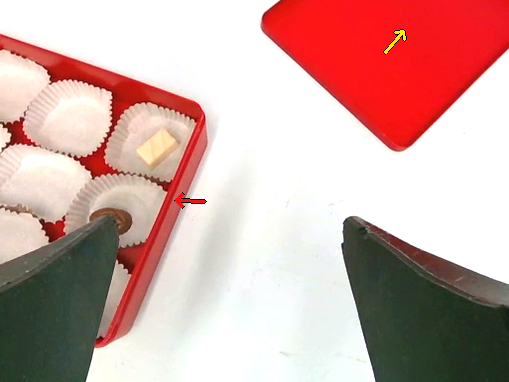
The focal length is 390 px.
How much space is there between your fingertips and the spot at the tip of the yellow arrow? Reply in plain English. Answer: Around 14.2 in to the spot at the tip of the yellow arrow.
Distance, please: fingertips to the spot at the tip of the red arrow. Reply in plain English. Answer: I'd put it at 6.9 in.
